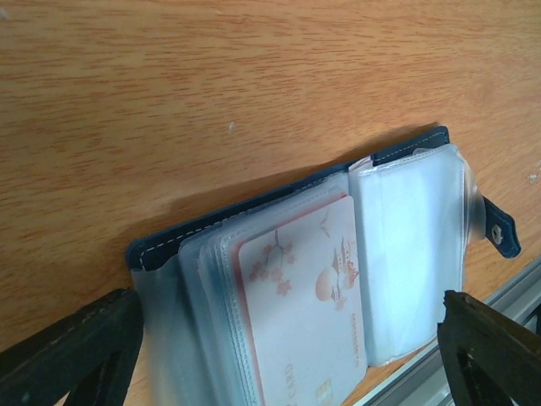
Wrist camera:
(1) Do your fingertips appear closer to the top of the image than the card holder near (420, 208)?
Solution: No.
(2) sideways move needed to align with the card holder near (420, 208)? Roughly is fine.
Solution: 6 centimeters right or so.
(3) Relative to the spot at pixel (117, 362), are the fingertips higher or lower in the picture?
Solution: In the picture, the fingertips appear higher than the spot at pixel (117, 362).
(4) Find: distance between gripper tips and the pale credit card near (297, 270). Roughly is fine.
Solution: Estimated at 2 centimeters.
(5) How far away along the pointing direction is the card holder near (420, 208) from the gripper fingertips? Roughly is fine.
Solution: Approx. 6 centimeters.
